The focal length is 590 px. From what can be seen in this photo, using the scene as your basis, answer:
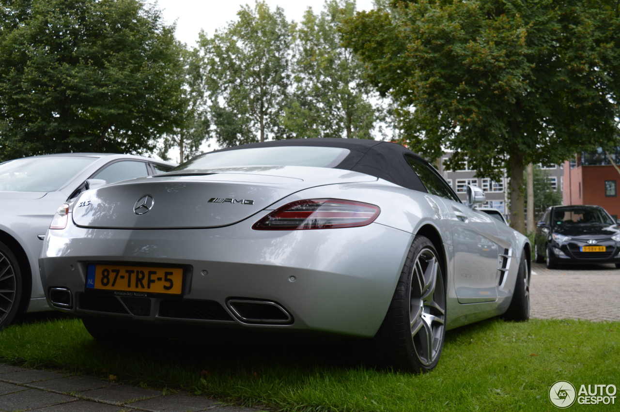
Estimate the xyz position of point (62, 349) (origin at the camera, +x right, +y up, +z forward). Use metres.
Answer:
(-1.54, -0.89, 3.69)

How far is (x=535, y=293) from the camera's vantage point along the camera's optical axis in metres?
8.68

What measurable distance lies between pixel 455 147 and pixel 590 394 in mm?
14484

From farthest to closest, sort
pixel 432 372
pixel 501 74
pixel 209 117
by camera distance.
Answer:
pixel 209 117, pixel 501 74, pixel 432 372

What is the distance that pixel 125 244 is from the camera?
9.31ft

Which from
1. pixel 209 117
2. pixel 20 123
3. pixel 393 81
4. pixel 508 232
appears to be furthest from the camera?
pixel 209 117

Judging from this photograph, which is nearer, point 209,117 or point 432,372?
point 432,372

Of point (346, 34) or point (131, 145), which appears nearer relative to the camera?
point (346, 34)

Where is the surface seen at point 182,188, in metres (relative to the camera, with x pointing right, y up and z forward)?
(-0.62, 0.09, 2.88)

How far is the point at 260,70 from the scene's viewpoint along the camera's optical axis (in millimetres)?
43094

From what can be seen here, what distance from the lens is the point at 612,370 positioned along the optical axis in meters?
3.30

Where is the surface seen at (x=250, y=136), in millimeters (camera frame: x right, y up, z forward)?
(-4324, 5082, 43312)

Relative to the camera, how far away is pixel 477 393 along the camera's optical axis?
2805 mm

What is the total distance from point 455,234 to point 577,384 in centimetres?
118

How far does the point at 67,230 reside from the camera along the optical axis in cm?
314

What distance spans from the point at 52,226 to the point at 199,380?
120 cm

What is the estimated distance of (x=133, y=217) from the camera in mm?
2904

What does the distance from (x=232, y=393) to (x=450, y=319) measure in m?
1.58

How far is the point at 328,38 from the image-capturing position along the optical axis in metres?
40.7

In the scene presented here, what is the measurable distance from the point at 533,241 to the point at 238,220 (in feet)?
57.0

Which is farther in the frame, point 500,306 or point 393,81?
point 393,81

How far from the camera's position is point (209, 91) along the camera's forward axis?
43375 mm

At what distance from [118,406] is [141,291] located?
52 cm
